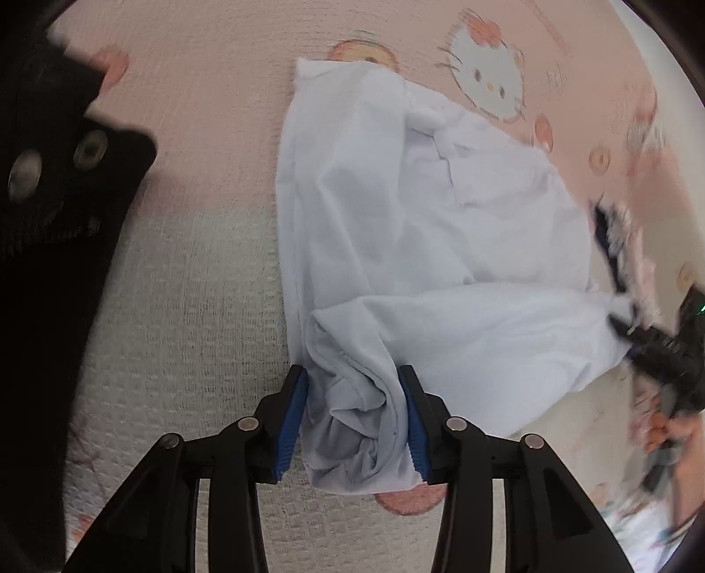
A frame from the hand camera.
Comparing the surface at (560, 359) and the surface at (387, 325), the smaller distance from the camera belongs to the surface at (387, 325).
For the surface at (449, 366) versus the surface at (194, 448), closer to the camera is the surface at (194, 448).
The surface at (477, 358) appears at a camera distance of 12.8cm.
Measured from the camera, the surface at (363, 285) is 12.9cm away.
